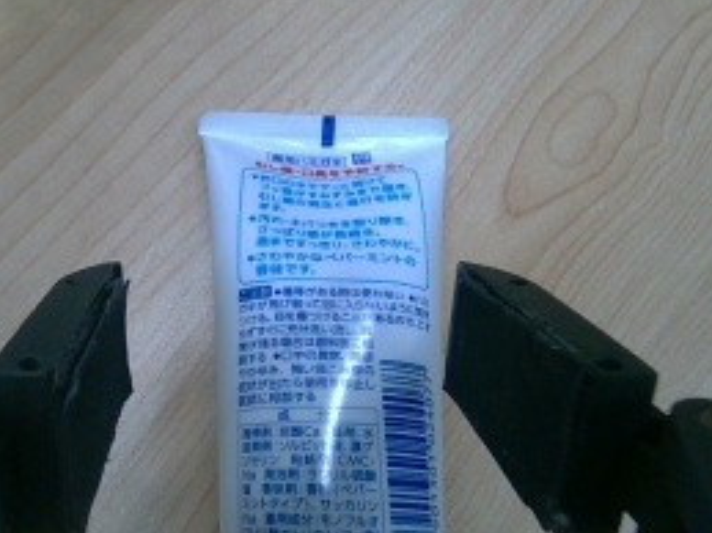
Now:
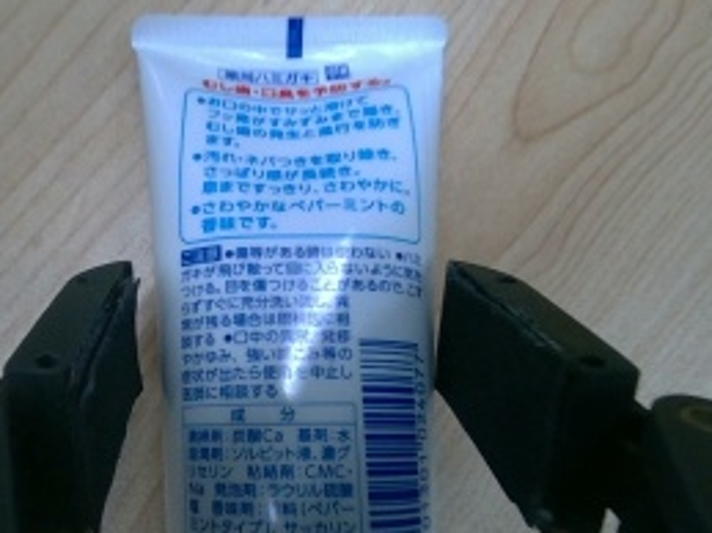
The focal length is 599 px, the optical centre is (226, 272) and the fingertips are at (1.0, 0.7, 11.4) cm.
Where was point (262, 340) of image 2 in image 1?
[303, 357]
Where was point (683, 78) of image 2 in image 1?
[642, 169]
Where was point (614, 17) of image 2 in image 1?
[583, 122]
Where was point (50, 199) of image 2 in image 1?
[127, 251]
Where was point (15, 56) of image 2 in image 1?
[104, 139]
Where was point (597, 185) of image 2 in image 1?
[575, 253]
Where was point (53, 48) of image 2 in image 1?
[135, 133]
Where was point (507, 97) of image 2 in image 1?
[498, 182]
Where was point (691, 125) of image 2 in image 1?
[651, 206]
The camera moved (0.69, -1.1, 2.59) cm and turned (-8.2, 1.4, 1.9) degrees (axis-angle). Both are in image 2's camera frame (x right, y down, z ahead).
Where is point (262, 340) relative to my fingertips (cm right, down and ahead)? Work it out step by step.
In image 1: (303, 357)
Lens distortion: small
Without the rotation = (303, 357) rotated by (8.2, -1.4, -1.9) degrees = (289, 268)
Shift in y = 268 - 340 = -72 px
Pixels from centre = 268 - 272 = -4 px
Depth = (focal length * move down - pixels from centre * move ahead) / shift = (599 * (-1.1) - (-4) * 2.59) / (-72) = (-658.9 - (-10.36)) / (-72) = -648.54 / (-72) = 9.0 cm
Right of the camera = (x - centre x) * depth / focal length = (262 - 226) * 9.0 / 599 = 0.5 cm
Down from the camera = (y - centre y) * depth / focal length = (340 - 272) * 9.0 / 599 = 1.0 cm
From the fingertips = (right, down, depth) - fingertips = (0.5, 1.0, 9.0) - (1.0, 0.7, 11.4) = (-0.5, 0.3, -2.4) cm
Is that point where the fingertips would close? yes
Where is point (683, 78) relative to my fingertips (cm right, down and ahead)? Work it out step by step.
In image 1: (642, 169)
Lens distortion: small
Without the rotation = (642, 169) rotated by (8.2, -1.4, -1.9) degrees = (630, 66)
Shift in x = 630 - 683 = -53 px
Pixels from centre = 630 - 226 = 404 px
Depth = (focal length * move right - pixels from centre * move ahead) / shift = (599 * 0.69 - 404 * 2.59) / (-53) = (413.31 - 1046.36) / (-53) = -633.05 / (-53) = 11.9 cm
Right of the camera = (x - centre x) * depth / focal length = (683 - 226) * 11.9 / 599 = 9.1 cm
Down from the camera = (y - centre y) * depth / focal length = (78 - 272) * 11.9 / 599 = -3.9 cm
From the fingertips = (right, down, depth) - fingertips = (9.1, -3.9, 11.9) - (1.0, 0.7, 11.4) = (8.1, -4.6, 0.5) cm
Is that point where the fingertips would close? no
